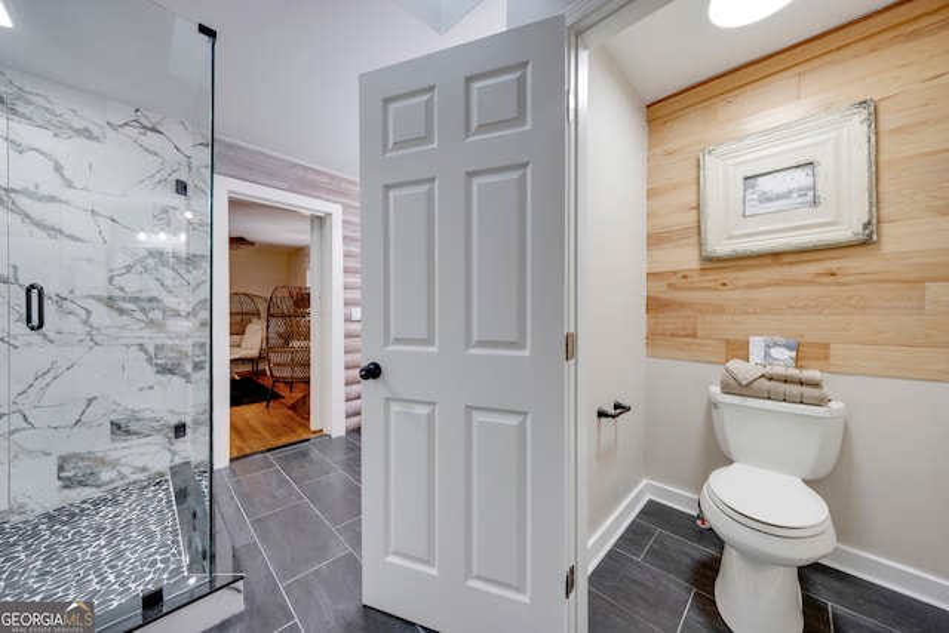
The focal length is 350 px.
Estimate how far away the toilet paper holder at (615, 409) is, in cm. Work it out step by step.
Edge pixels: (597, 418), (629, 404)
Physical span ≈ 16.3 cm
Apparent span = √((629 - 597)² + (418 - 404)²) = 35 px
Distance = focal length × physical span / apparent span = 350 × 16.3 / 35 = 163.0 cm
